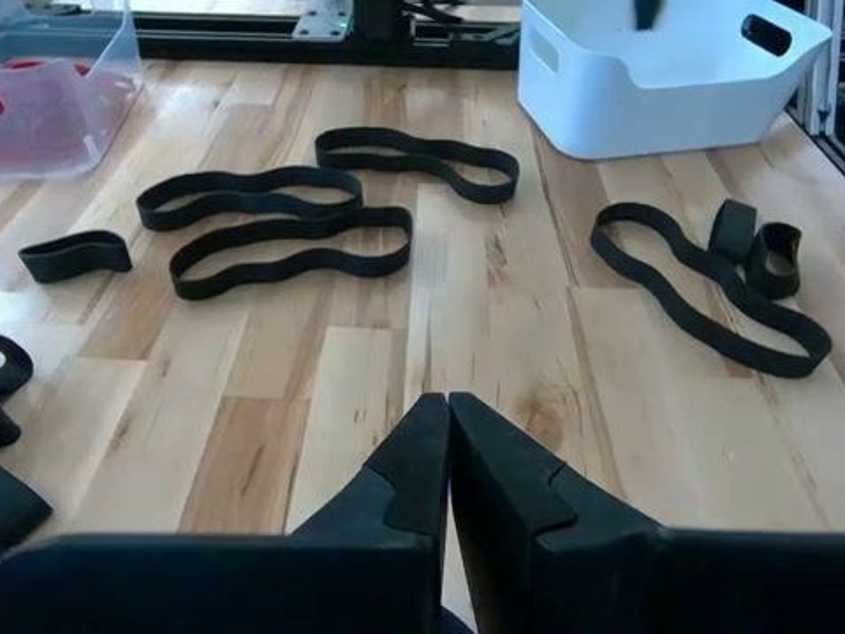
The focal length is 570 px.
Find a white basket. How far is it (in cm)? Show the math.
Pixel: (671, 88)
Edge pixels: (520, 79), (801, 79)
Apparent span = 801 − 520 = 281 px
Actual span ≈ 20.1 cm
Distance from the camera = focal length × actual span / apparent span = 570 × 20.1 / 281 = 40.8 cm
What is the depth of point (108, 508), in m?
0.235
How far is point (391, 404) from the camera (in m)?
0.273
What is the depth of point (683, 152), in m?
0.437
